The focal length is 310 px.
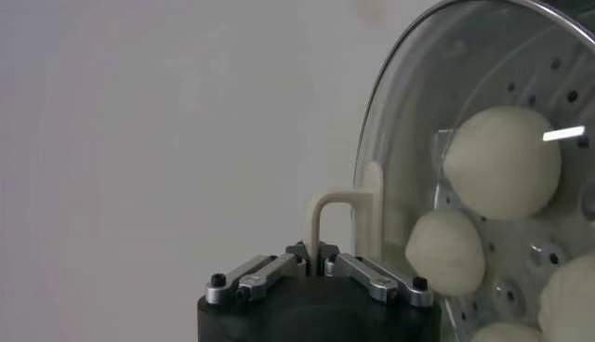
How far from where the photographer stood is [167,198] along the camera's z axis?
0.49 metres

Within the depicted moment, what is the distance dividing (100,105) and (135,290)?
11.68 inches

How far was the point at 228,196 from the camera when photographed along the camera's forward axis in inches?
19.58

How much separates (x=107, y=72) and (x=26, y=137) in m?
0.16

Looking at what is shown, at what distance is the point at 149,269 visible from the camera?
48.1 centimetres

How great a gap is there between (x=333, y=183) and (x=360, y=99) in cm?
15.0

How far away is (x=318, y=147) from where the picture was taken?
51.3cm

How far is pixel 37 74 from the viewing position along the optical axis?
0.47 m

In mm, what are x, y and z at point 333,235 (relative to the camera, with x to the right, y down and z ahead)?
(58, 106, 515)

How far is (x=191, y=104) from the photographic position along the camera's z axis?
1.624ft

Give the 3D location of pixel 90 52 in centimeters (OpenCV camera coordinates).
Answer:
(-33.0, -19.0, 47.9)

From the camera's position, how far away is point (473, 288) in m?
0.23

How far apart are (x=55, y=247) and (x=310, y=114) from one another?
1.483ft

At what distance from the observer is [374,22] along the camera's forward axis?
52.8cm

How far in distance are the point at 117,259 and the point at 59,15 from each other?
0.39 m

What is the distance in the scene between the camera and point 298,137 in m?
0.51

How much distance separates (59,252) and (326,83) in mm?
501

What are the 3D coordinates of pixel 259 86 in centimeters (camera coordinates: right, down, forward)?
(-6.5, -14.1, 50.7)
